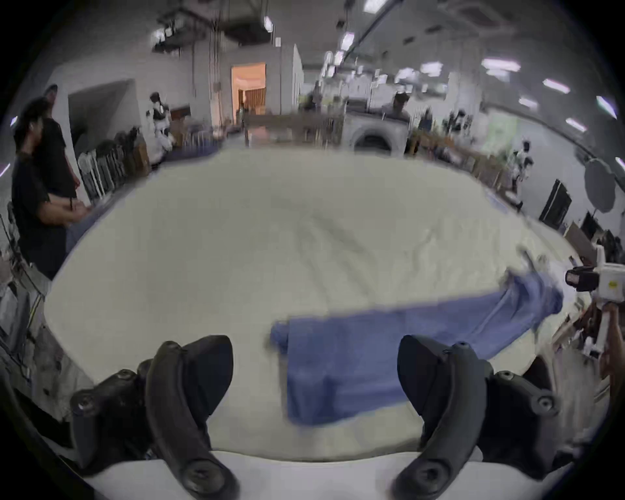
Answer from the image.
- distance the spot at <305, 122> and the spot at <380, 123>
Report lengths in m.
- 0.6 metres
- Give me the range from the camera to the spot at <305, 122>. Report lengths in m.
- 1.3 metres
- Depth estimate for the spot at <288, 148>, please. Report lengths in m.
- 0.9 metres
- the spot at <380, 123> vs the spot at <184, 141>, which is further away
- the spot at <184, 141>
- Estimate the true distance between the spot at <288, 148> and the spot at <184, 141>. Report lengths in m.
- 4.2 metres
